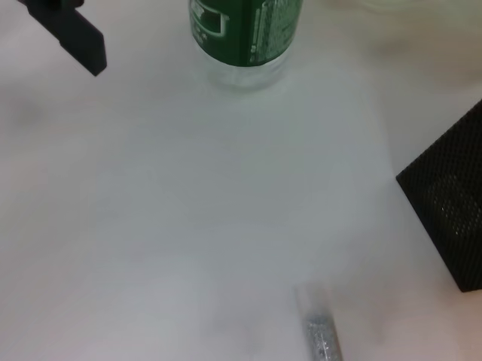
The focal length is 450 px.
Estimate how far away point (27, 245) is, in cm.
24.0
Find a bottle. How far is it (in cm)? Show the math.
Pixel: (243, 37)
Endpoints: (196, 43), (290, 43)
Apparent span = 290 - 196 = 94 px
Physical span ≈ 5.0 cm
Distance = focal length · physical span / apparent span = 450 · 5.0 / 94 = 23.9 cm
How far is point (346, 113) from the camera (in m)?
0.275
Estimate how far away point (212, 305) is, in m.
0.235
